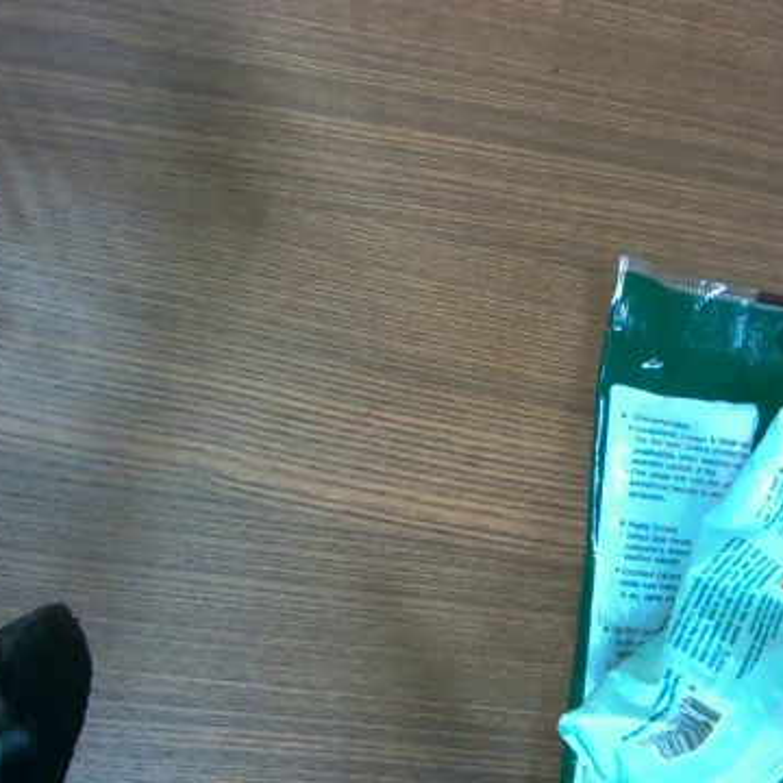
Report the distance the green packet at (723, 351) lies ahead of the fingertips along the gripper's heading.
158 millimetres.
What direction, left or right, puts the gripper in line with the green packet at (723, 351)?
Right.
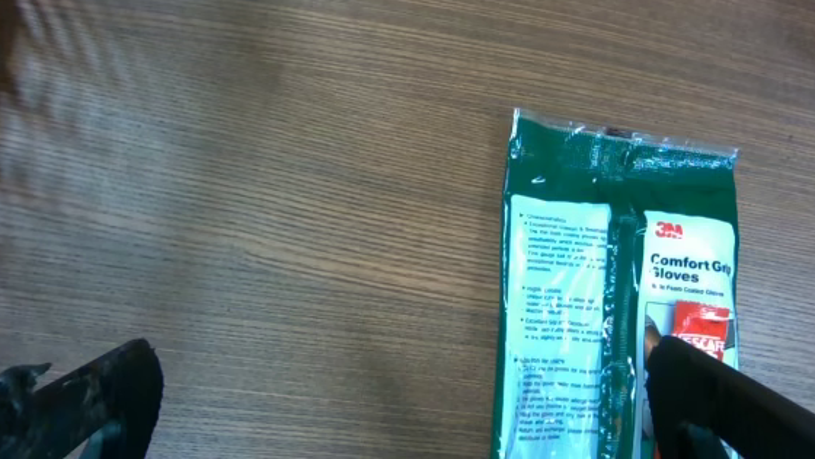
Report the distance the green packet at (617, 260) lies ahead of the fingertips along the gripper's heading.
128 millimetres.
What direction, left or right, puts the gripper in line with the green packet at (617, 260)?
Right.
